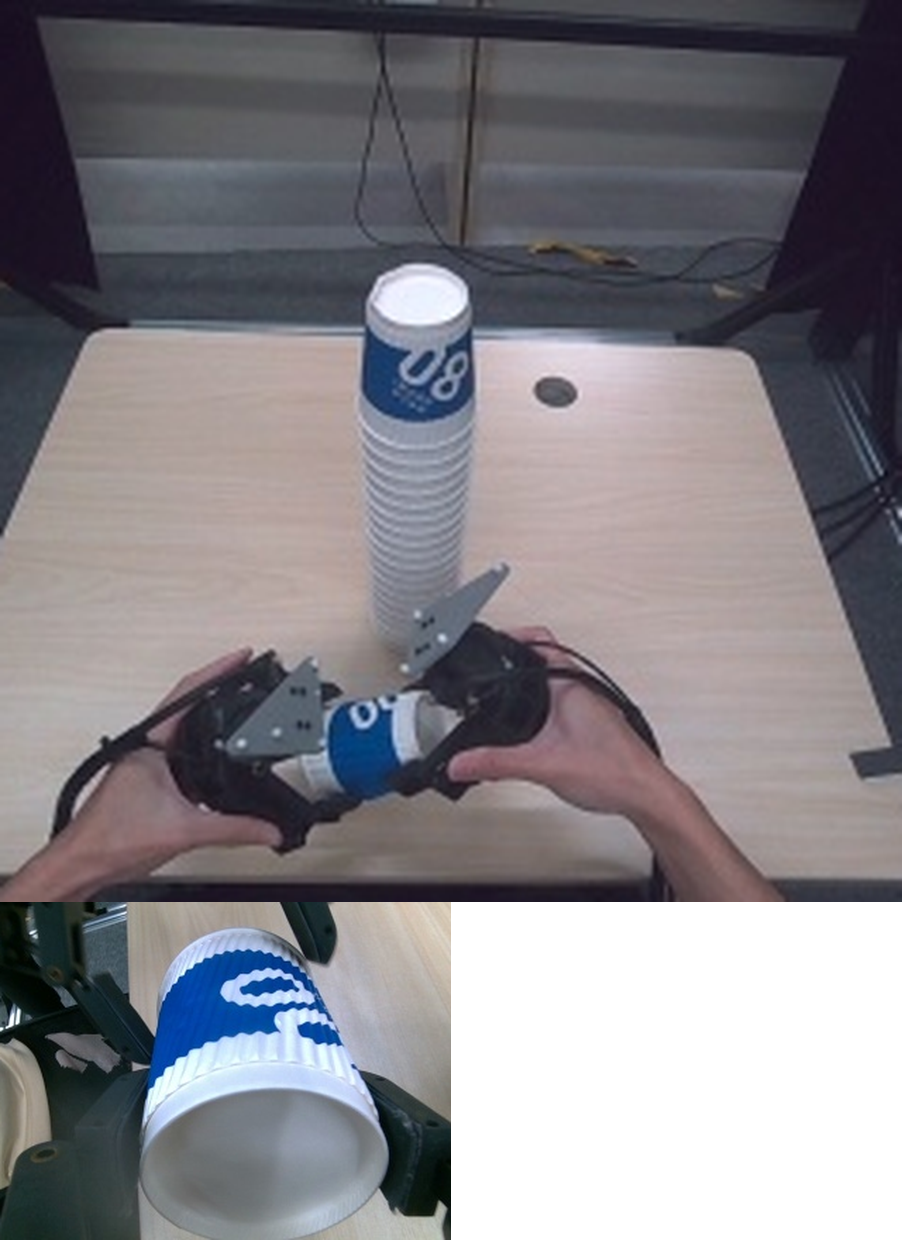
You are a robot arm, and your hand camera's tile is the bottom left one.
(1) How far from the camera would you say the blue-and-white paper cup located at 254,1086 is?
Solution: 5.6 cm
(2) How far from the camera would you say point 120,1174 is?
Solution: 6.4 cm
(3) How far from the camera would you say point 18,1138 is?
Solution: 26.2 cm
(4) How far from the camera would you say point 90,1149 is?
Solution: 6.2 cm
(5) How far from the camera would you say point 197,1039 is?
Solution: 6.8 cm
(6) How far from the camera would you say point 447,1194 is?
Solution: 6.5 cm
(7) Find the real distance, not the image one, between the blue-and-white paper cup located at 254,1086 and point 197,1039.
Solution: 1.9 cm
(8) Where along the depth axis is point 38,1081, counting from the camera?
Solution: 29.3 cm
